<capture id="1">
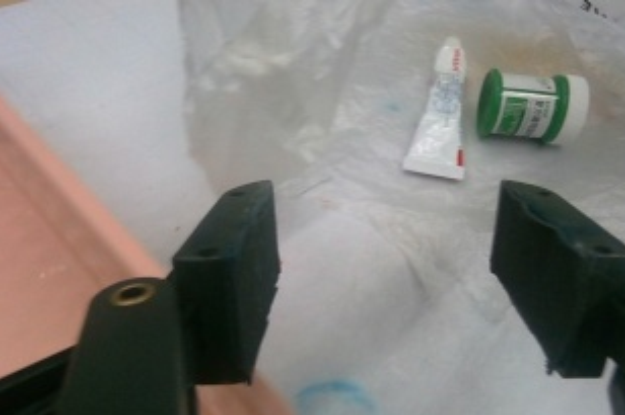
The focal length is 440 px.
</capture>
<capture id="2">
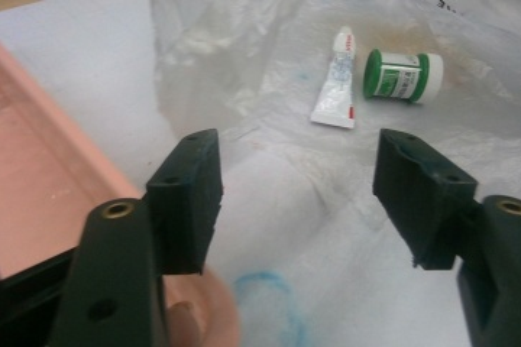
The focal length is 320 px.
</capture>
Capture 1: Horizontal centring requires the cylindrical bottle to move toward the left.
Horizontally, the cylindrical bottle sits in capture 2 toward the right.
